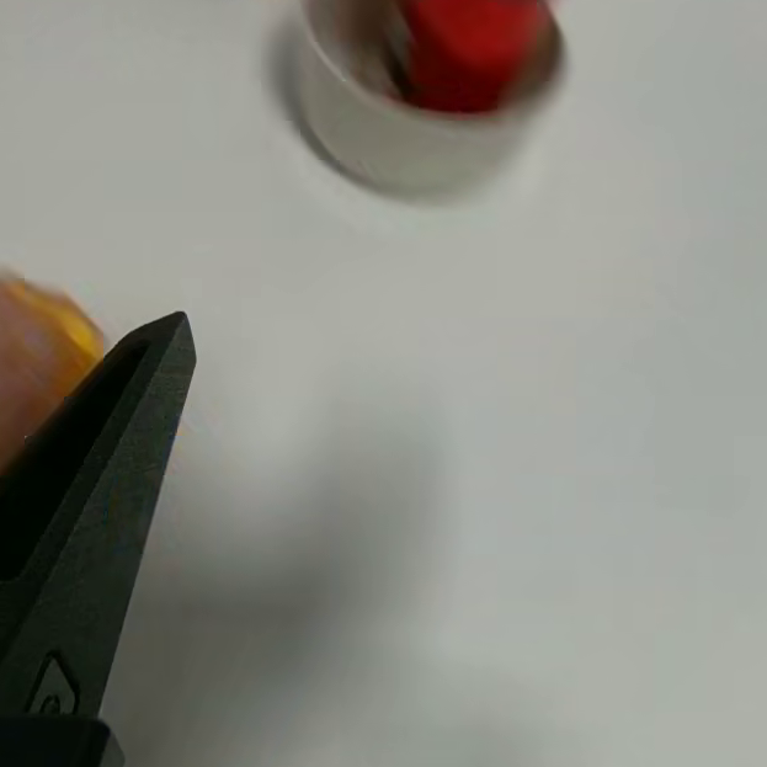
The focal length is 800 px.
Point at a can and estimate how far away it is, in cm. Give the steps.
Pixel: (479, 21)
Edges: (404, 18), (549, 18)
Span in pixels = 549 - 404 = 145 px
Physical span ≈ 6.1 cm
Depth = focal length · physical span / span in pixels = 800 · 6.1 / 145 = 33.7 cm
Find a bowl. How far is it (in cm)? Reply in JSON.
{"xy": [382, 134], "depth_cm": 33.0}
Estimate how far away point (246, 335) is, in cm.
31.7
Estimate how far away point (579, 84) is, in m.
0.45
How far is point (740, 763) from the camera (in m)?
0.28
